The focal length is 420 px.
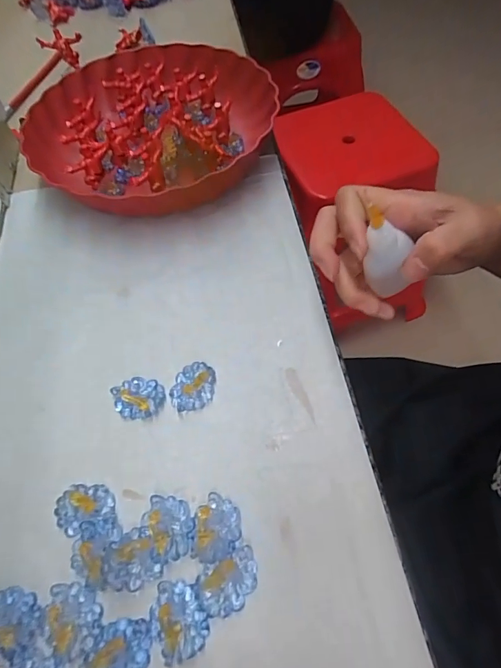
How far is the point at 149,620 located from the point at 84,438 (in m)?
0.122

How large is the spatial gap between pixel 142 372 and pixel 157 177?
181 millimetres

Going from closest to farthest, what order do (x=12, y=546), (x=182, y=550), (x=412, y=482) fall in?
1. (x=182, y=550)
2. (x=12, y=546)
3. (x=412, y=482)

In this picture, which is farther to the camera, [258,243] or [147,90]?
[147,90]

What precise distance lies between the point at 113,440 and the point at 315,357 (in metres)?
0.153

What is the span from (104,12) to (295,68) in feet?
1.745

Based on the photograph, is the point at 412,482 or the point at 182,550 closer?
the point at 182,550

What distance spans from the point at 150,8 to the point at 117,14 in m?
0.049

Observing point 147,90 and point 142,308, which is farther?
point 147,90

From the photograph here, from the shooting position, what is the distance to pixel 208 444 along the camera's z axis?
0.287 m

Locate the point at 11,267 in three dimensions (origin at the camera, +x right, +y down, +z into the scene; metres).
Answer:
(-0.221, -0.063, 0.409)

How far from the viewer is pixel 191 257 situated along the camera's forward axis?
368mm

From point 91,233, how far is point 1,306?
0.102 metres

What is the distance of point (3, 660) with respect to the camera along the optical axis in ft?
0.781

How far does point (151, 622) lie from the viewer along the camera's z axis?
9.32 inches

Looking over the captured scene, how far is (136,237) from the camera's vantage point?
0.387 m

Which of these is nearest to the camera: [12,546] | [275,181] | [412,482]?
[12,546]

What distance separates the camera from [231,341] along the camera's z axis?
12.81 inches

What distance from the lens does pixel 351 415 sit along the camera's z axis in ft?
0.945

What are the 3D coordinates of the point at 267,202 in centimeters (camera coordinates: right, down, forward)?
(1.7, -12.7, 40.0)

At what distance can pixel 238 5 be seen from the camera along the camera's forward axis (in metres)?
0.858

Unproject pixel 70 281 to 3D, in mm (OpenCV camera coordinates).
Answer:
(-157, -47, 384)

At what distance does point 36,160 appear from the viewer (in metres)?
0.388
